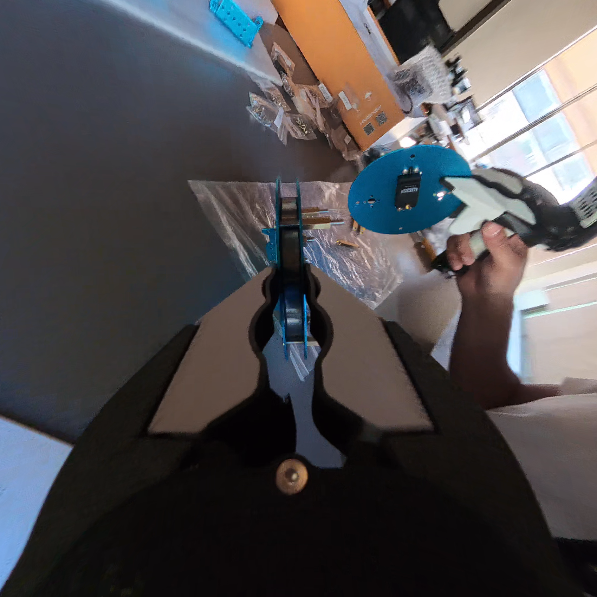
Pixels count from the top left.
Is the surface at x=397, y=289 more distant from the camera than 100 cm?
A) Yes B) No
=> B
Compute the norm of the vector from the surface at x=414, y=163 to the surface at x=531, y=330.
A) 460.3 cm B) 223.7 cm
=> A
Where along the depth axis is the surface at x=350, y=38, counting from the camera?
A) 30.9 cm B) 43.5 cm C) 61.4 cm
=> B
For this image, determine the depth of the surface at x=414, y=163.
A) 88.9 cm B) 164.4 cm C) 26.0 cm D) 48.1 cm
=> C
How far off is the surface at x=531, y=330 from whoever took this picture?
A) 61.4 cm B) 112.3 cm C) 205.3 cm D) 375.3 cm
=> D
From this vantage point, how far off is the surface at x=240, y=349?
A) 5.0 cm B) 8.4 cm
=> B
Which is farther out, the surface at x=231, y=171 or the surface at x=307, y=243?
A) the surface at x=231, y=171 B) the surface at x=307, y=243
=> B
